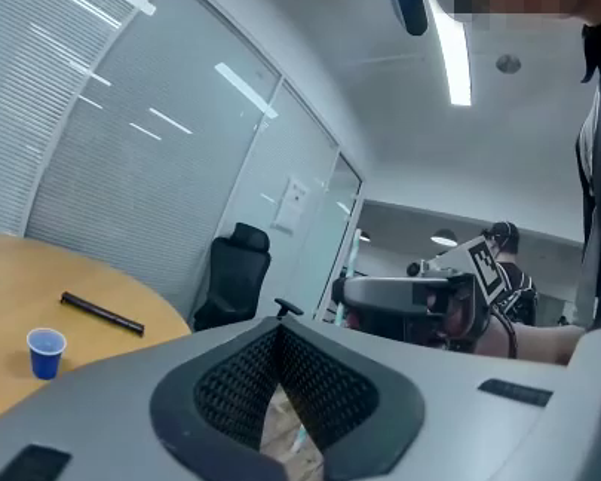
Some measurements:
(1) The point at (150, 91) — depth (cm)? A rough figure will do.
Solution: 89 cm from the camera.
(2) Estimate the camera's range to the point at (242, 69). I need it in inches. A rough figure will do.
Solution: It's about 49 in away.
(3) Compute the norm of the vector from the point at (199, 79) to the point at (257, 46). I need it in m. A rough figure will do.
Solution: 0.56 m or so.
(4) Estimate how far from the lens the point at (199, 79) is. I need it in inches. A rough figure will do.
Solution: That's 42 in.
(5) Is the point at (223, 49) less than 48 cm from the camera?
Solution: No.
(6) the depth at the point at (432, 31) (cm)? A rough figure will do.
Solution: Maybe 134 cm.
